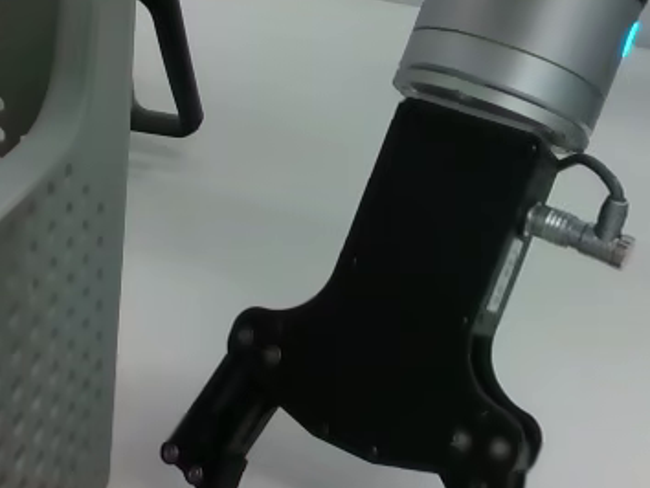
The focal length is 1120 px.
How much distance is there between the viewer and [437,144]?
0.935ft

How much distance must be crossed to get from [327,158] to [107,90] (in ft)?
1.122

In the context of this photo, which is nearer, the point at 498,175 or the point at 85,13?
the point at 85,13

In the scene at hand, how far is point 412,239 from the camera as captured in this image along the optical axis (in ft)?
0.941

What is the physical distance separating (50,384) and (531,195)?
0.129 m

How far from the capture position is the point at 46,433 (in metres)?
0.284

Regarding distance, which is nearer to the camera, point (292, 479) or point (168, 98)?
point (292, 479)

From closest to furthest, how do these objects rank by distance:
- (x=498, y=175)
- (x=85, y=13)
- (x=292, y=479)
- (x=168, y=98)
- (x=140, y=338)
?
(x=85, y=13), (x=498, y=175), (x=292, y=479), (x=140, y=338), (x=168, y=98)

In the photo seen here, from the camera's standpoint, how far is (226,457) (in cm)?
31.9

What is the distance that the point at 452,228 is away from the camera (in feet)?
0.928

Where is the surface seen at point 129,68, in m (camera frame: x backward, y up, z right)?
(-0.294, 0.046, -0.051)

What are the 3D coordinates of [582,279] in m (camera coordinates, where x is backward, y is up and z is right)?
(-0.527, -0.017, 0.121)

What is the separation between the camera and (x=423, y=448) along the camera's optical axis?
28.2cm

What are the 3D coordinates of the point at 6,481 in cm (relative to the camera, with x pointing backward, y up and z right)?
(-26.3, -5.5, -7.4)

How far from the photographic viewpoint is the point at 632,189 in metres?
0.619

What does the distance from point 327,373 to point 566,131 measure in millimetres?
88

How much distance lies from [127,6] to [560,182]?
38.6 cm

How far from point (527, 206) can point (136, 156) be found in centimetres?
34.2

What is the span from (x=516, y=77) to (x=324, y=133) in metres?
0.371

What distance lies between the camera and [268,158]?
0.601m

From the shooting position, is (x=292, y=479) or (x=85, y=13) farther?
(x=292, y=479)

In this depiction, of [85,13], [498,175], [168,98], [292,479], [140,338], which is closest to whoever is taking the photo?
[85,13]

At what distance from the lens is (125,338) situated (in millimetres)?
446
